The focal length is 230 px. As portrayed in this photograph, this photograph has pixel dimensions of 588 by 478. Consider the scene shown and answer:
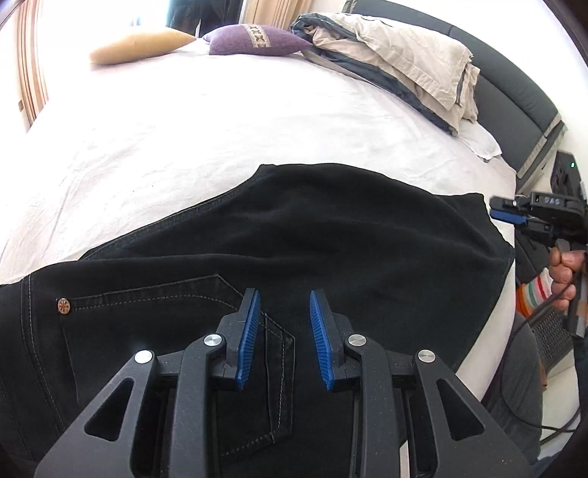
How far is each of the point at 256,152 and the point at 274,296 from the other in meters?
0.193

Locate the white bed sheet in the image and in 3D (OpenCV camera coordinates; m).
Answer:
(215, 125), at (-0.114, -0.169, 0.306)

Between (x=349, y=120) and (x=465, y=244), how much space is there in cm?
34.7

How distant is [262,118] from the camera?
35.4 cm

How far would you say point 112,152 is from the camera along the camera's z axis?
0.219 meters

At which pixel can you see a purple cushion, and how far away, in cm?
(257, 40), 72.7 cm

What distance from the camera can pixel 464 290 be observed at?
0.818 ft

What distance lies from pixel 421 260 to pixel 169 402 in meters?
0.277

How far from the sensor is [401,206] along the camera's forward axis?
28.9 cm

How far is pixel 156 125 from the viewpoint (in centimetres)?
27.4

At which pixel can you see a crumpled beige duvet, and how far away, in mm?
[397,61], 770 mm

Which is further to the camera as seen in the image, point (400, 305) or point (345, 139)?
point (345, 139)

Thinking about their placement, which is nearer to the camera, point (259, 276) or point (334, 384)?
point (334, 384)

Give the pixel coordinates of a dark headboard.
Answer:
(518,102)

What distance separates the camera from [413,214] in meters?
0.294

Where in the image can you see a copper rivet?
[63,305]

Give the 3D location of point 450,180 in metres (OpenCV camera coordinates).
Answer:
(0.382, -0.143, 0.467)

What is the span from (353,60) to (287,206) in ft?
3.652

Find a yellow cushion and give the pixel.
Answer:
(140, 46)

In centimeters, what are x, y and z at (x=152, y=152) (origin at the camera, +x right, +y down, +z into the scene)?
(-17.3, -10.8, 23.7)

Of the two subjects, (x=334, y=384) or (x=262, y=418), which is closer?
(x=334, y=384)

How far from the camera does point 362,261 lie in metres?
0.220

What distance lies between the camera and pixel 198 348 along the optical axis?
6.9 centimetres
